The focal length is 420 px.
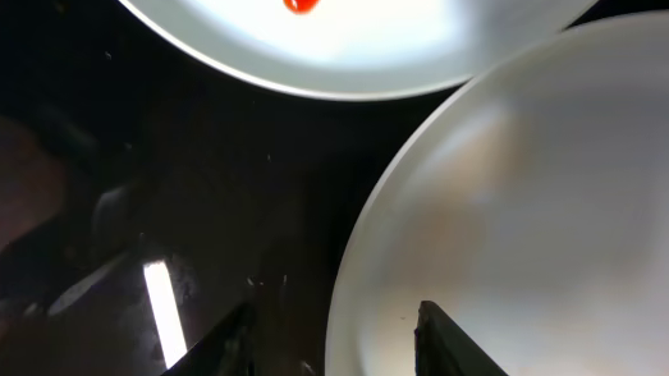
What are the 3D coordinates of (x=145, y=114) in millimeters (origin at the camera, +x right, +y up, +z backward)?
(-62, 24, -136)

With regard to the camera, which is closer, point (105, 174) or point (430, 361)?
point (430, 361)

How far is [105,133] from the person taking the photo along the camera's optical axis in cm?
13.6

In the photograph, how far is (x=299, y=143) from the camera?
13.5cm

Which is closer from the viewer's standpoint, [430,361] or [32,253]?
[430,361]

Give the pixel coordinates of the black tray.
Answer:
[119,212]

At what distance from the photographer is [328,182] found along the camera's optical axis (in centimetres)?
13.5

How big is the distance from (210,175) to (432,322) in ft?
0.284

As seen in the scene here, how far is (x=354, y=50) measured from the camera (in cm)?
12.7

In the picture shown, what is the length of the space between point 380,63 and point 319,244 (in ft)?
0.197

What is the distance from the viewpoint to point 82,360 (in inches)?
5.40

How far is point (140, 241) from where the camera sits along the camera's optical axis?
0.136 metres

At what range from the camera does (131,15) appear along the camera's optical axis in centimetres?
13.5

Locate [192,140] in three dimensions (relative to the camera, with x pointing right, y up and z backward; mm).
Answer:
(-47, 16, -136)

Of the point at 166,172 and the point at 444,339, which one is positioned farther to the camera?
the point at 166,172

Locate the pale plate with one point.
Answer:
[541, 212]

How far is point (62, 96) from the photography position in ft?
0.447

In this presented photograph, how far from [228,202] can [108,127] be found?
47 millimetres

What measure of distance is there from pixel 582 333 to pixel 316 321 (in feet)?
0.272
